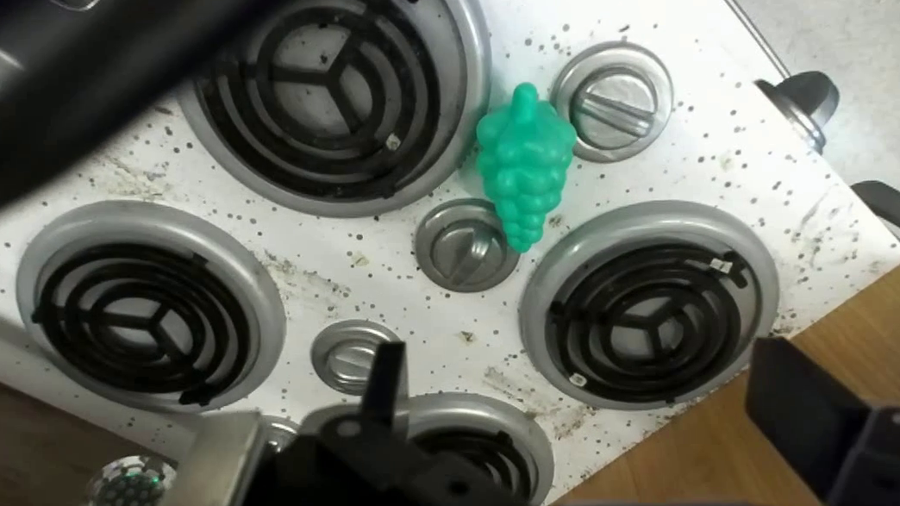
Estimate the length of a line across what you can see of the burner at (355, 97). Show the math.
Physical size ≈ 13.1 cm
Edges: (180, 97), (485, 97)
Apparent size = 485 − 180 = 305 px
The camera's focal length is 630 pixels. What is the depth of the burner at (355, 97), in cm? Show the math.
Depth = focal length × physical size ÷ apparent size = 630 × 13.1 ÷ 305 = 27.1 cm
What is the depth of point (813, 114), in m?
0.304
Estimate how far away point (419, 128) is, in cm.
26.8
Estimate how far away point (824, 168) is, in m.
0.288
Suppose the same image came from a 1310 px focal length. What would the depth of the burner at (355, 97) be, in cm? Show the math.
Depth = focal length × physical size ÷ apparent size = 1310 × 13.1 ÷ 305 = 56.3 cm
